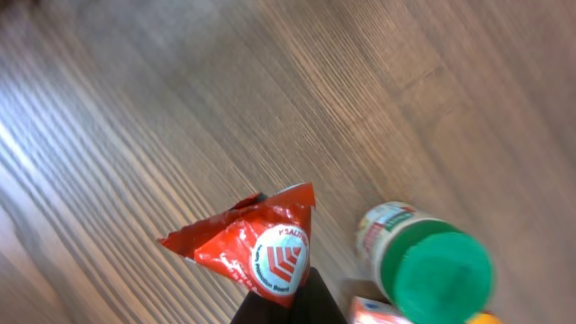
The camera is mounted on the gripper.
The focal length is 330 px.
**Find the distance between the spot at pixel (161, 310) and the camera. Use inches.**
10.5 inches

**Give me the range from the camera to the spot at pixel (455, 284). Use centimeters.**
19.8 centimeters

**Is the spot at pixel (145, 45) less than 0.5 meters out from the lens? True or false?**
true

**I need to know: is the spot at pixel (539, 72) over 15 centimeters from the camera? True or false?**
true

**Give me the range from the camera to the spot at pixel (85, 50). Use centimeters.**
24.5 centimeters

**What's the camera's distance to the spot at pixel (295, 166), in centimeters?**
26.8 centimeters

